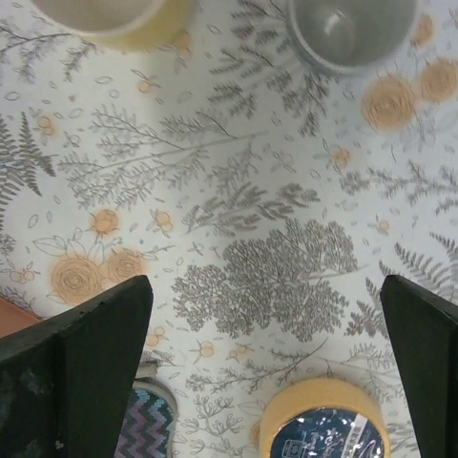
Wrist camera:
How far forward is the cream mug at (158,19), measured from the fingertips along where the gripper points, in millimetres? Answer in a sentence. The cream mug at (158,19) lies ahead of the gripper tips, along the gripper axis, by 138 mm.
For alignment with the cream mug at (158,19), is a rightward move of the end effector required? nope
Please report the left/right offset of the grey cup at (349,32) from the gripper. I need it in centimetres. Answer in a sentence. Lining my fingers up with the grey cup at (349,32) takes a sideways move of 5.9 cm right.
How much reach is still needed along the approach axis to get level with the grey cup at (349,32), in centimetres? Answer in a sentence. Moving straight along its axis, the tool tip reaches the level of the grey cup at (349,32) after 21.6 cm.
